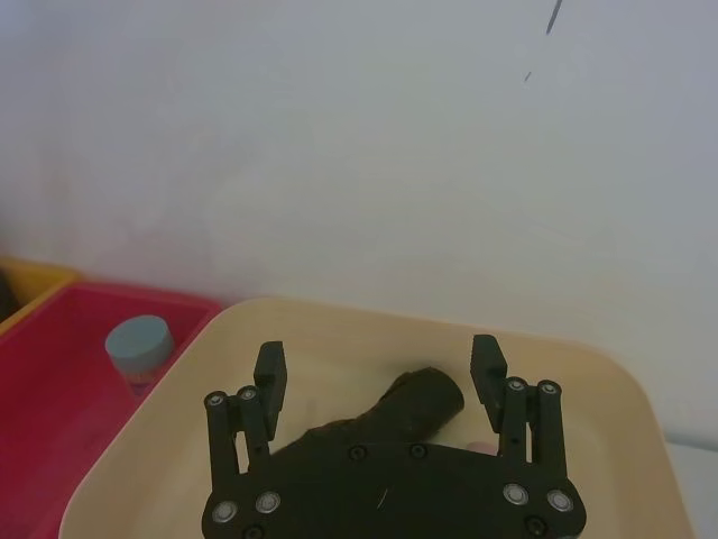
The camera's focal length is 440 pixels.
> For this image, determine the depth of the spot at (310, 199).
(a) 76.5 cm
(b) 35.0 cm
b
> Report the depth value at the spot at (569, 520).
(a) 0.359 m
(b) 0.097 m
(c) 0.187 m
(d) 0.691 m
b
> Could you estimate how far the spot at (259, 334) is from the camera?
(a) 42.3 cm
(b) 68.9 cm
a
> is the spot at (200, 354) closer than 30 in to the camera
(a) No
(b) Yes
b
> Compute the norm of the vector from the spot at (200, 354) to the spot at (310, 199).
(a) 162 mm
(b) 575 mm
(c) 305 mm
a
